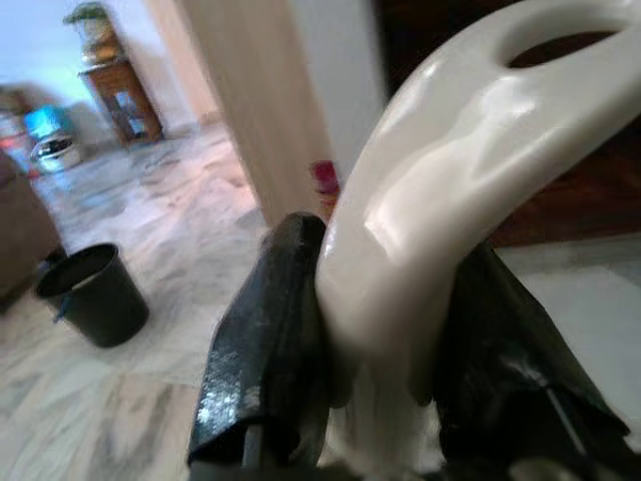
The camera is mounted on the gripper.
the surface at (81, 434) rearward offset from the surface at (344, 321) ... 100.1 centimeters
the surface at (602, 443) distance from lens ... 7.5 centimeters
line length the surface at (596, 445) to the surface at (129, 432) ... 118.5 centimeters
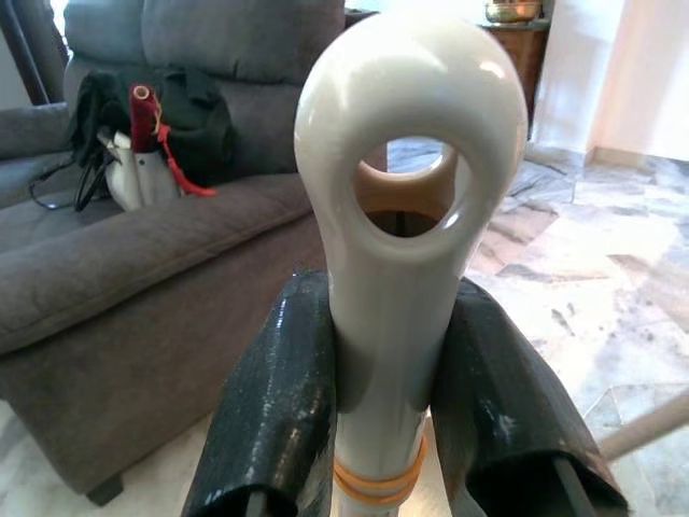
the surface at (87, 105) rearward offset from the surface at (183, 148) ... 13.3 centimeters
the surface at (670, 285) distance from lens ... 142.5 centimeters
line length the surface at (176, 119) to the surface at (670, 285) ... 154.1 centimeters
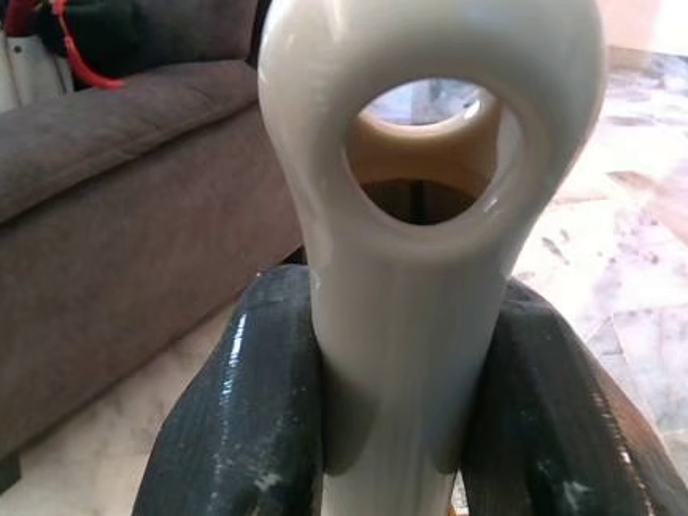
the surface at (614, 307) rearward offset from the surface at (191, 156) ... 36.1 centimeters
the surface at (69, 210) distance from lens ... 87.3 centimeters
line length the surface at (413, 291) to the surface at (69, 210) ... 89.6 centimeters
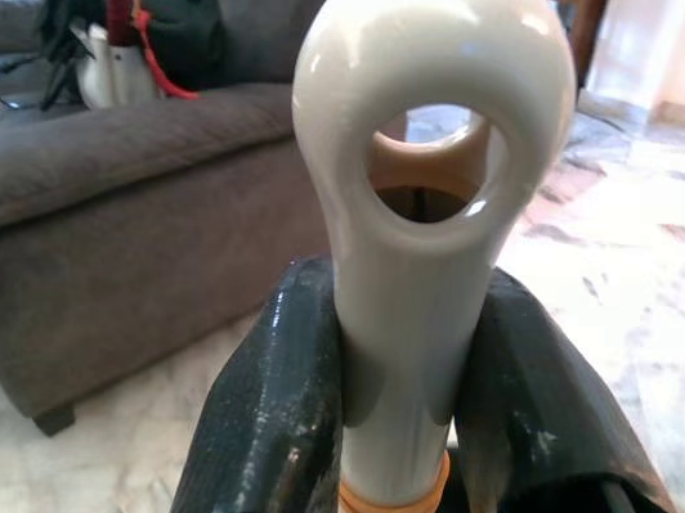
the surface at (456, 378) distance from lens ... 8.0 centimeters
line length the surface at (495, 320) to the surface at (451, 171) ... 2.5 centimeters
